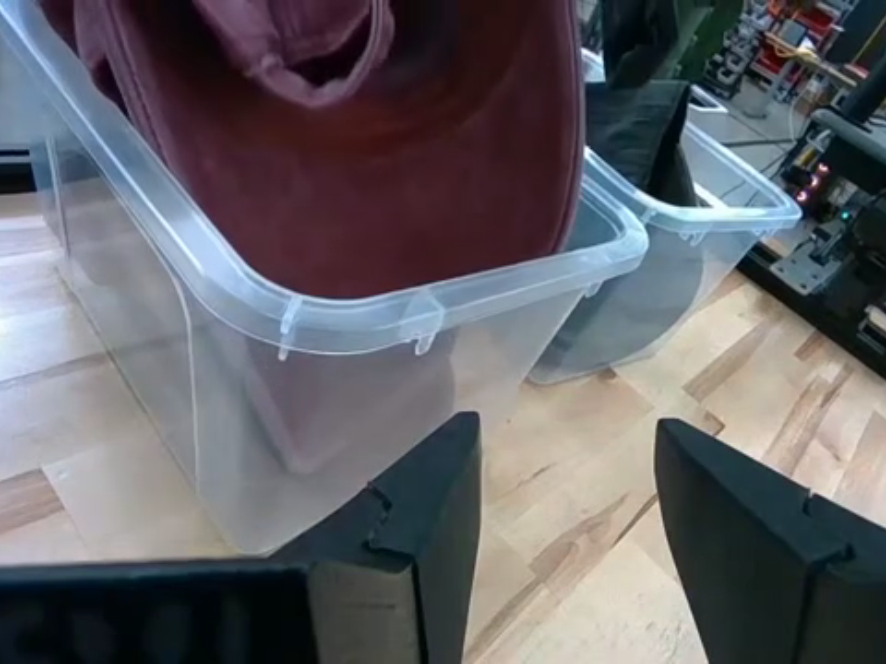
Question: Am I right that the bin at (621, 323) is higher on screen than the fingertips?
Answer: yes

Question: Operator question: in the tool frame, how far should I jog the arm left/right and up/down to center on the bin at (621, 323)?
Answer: right: 5.3 cm, down: 6.9 cm

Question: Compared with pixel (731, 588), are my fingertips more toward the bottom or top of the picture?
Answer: top

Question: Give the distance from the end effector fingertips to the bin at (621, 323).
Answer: 28.7 cm

